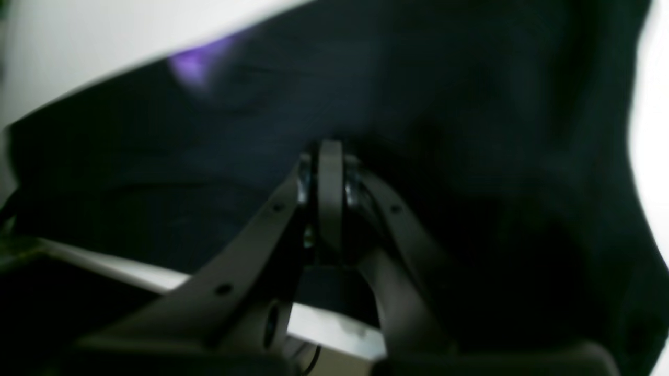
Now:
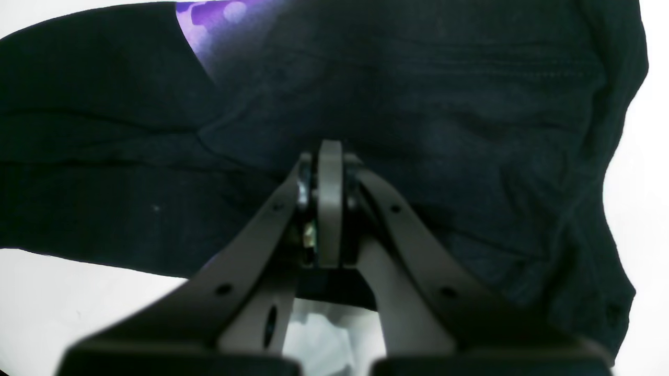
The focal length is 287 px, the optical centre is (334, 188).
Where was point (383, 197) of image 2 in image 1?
on the gripper
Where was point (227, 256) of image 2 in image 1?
on the gripper
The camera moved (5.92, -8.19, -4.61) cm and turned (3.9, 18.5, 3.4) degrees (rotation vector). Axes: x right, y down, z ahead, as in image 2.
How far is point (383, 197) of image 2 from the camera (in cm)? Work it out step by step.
Same point in image 1: it moves with the camera, so can't triangulate
Depth by eye ≈ 9.0 cm
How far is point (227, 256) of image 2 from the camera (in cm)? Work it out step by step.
Same point in image 1: it moves with the camera, so can't triangulate
Depth by eye ≈ 6.7 cm
